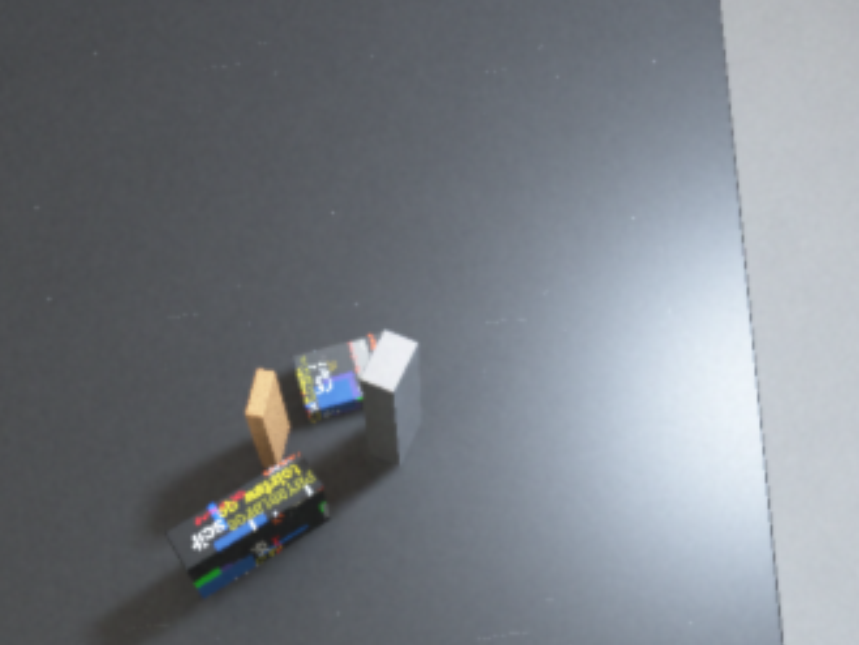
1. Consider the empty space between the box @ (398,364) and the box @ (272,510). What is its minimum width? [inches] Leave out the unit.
1.7
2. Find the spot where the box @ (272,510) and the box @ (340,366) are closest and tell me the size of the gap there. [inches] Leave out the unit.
1.7
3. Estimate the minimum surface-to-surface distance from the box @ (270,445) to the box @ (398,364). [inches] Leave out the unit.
2.2
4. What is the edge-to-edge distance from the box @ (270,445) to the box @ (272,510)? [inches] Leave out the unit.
0.8
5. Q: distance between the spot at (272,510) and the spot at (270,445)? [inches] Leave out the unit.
2.1
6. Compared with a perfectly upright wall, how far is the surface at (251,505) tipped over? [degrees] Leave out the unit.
90
